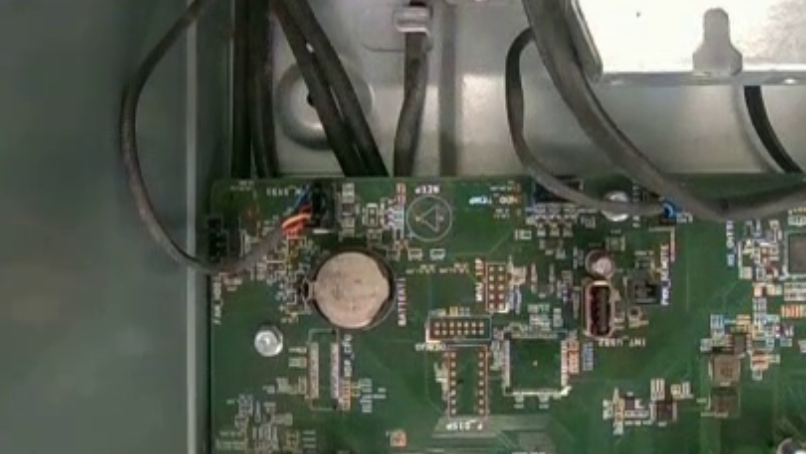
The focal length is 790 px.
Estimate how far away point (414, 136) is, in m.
0.230
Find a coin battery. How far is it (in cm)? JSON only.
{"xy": [357, 281], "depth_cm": 20.8}
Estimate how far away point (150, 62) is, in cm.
17.9
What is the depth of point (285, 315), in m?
0.214
